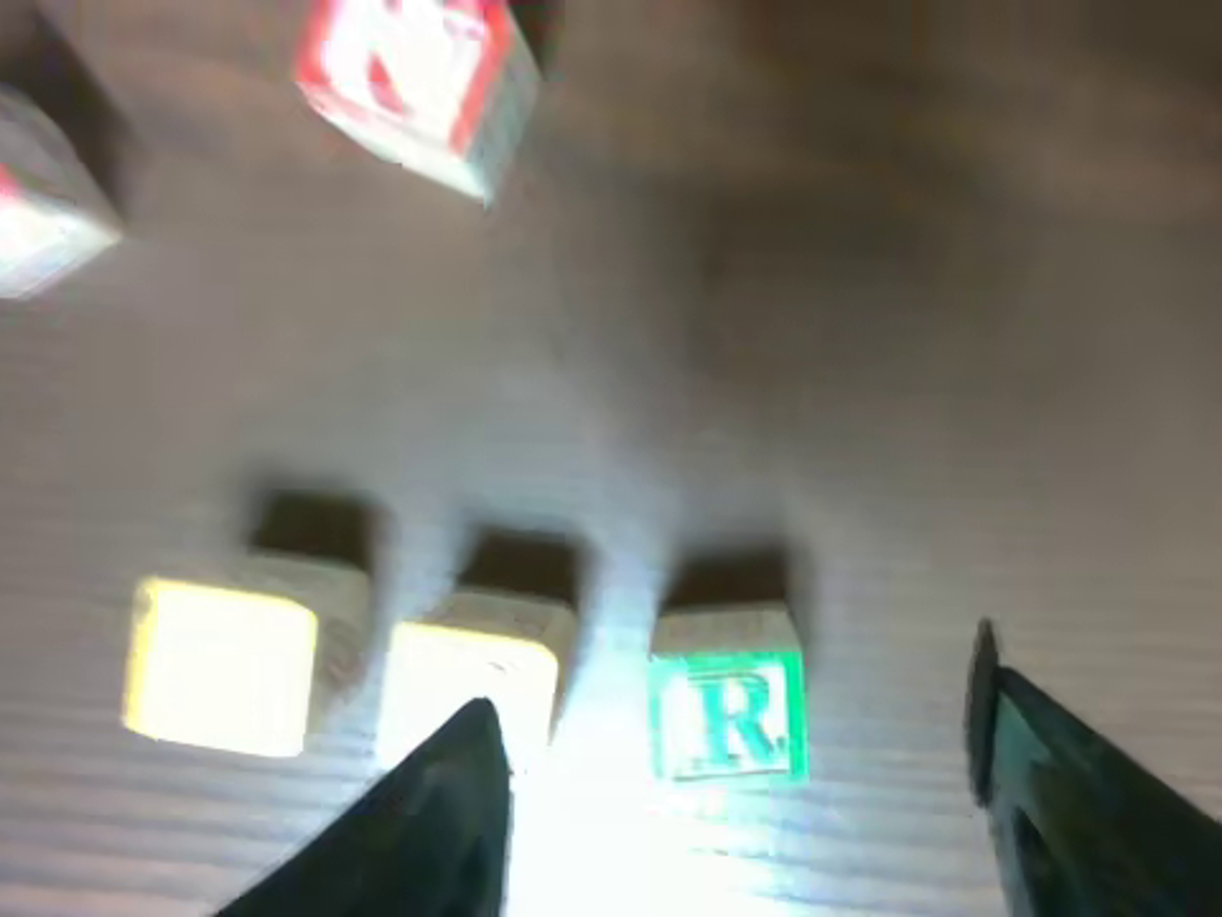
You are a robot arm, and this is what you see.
Q: Tap the red-faced cube at (x=11, y=215) on its side nearest the green-lettered cube at (x=724, y=653). Does it scoot left or right as the camera sees it? Answer in JSON.
A: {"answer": "left"}
Q: Sorting detections by x descending, would the red-faced cube at (x=11, y=215) come after or before an object sitting exactly at the image centre? Answer in JSON.
A: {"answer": "after"}
Q: If something is placed just right of the yellow-faced cube at (x=222, y=658) in the picture, is it on the side of the yellow-faced cube at (x=222, y=658) that faces the green-lettered cube at (x=724, y=653)? Answer in JSON.
A: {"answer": "yes"}
Q: Printing this photo line by line beginning at the top, would the green-lettered cube at (x=724, y=653) start printing earlier than the red-faced cube at (x=11, y=215)? Answer in JSON.
A: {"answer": "no"}
Q: If a spotlight crossed the photo starting at the left edge, would it light the yellow-faced cube at (x=222, y=658) after or before lighting the centre? Answer in JSON.
A: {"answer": "before"}
